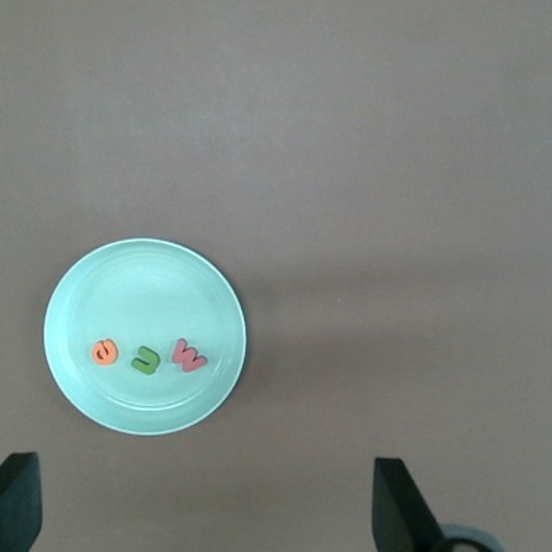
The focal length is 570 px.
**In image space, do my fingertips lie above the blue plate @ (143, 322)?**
No.

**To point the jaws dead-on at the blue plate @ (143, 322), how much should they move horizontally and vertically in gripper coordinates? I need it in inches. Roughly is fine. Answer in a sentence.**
Shift 4in left and 2in down.

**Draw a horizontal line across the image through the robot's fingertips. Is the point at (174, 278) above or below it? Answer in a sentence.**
In the image, the point at (174, 278) is above the robot's fingertips.

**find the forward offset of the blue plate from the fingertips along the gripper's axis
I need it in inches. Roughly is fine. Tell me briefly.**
16in or so.

